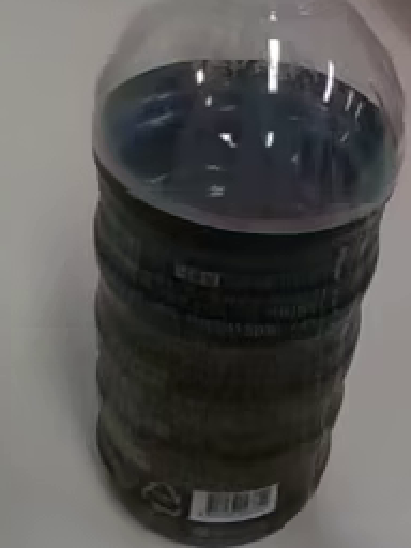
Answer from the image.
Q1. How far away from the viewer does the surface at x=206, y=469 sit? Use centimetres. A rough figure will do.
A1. approximately 21 centimeters

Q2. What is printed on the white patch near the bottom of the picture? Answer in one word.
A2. Barcode

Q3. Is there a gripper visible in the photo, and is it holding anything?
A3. No gripper is visible

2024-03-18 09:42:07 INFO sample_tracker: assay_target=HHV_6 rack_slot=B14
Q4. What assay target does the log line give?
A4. The assay target is HHV_6.

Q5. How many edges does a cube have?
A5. Twelve edges

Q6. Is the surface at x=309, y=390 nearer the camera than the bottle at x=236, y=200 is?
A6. nope

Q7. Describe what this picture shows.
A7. A clear-topped plastic container with a dark wraparound label and dark-looking contents stands on a plain pale surface.

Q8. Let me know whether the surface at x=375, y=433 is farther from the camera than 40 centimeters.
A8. nope

